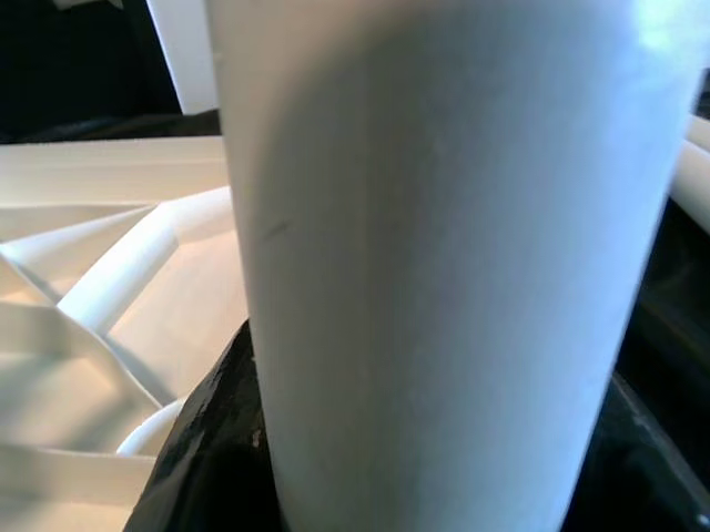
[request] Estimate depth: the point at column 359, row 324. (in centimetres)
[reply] 5.3
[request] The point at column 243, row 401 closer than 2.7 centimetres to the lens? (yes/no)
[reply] No.
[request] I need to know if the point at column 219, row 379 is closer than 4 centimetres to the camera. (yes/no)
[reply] No.
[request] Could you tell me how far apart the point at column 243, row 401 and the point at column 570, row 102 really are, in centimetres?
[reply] 5.5
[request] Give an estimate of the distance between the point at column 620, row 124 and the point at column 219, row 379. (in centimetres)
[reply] 6.1
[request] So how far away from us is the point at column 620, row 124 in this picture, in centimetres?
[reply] 4.8
